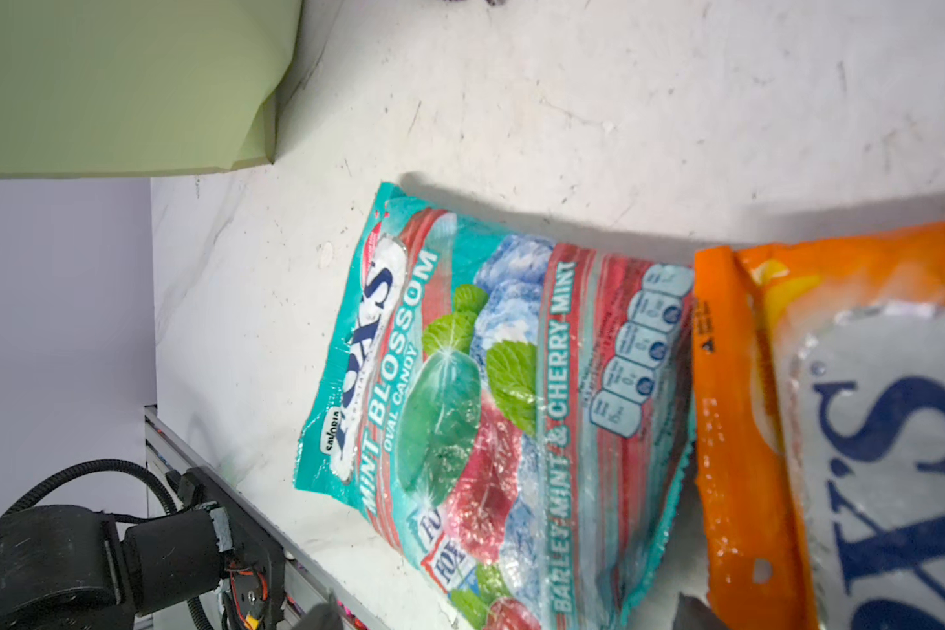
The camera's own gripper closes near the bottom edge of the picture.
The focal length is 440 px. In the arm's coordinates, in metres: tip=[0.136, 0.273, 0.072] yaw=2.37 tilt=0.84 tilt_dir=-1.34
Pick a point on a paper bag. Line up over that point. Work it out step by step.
Paper bag: pixel (83, 85)
Going straight down, the gripper lands at: (569, 571)
Offset right in the image ≈ -0.177 m
Offset up in the image ≈ 0.152 m
Image right, in the arm's axes = (cos(yaw), sin(yaw)) = (cos(2.37), sin(2.37)) = (-0.717, 0.697)
Image up, in the arm's axes = (-sin(yaw), cos(yaw)) = (-0.697, -0.717)
Move = offset right × image right + offset up × image up = -0.177 × (-0.717, 0.697) + 0.152 × (-0.697, -0.717) = (0.021, -0.232) m
Target = tip + move = (0.136, 0.273) + (0.021, -0.232) = (0.157, 0.041) m
Distance to move = √(0.021² + (-0.232)²) = 0.233 m
Lined up before the move (within 0.02 m)? 0.233 ≥ 0.02, so no
